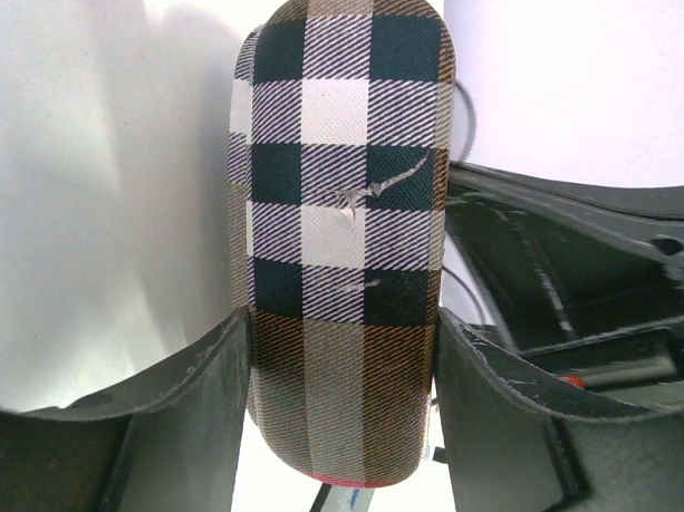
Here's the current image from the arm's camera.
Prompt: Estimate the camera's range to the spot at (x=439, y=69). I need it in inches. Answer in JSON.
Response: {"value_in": 4.6}

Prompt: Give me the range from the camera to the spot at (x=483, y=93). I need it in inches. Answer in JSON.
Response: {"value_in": 28.1}

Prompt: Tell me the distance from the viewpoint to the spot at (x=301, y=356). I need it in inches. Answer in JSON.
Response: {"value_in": 5.4}

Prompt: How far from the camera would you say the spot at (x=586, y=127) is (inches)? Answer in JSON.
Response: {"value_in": 26.7}

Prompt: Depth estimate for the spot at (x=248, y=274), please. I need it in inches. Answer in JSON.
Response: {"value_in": 5.4}

